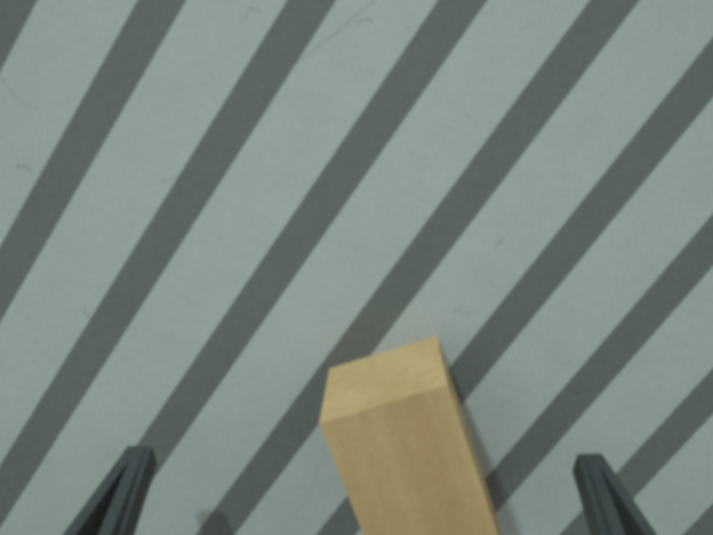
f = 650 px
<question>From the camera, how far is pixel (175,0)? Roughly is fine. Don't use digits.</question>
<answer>one hundred eighteen millimetres</answer>
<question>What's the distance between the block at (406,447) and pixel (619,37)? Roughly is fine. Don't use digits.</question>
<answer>eighty-three millimetres</answer>
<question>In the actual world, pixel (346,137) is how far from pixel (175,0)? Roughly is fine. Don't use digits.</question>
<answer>thirty-nine millimetres</answer>
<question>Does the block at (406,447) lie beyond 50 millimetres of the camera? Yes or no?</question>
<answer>yes</answer>
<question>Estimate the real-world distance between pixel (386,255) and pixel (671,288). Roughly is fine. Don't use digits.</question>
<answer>fifty-seven millimetres</answer>
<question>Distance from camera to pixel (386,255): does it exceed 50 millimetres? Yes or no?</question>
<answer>yes</answer>
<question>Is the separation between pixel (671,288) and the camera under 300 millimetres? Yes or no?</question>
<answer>yes</answer>
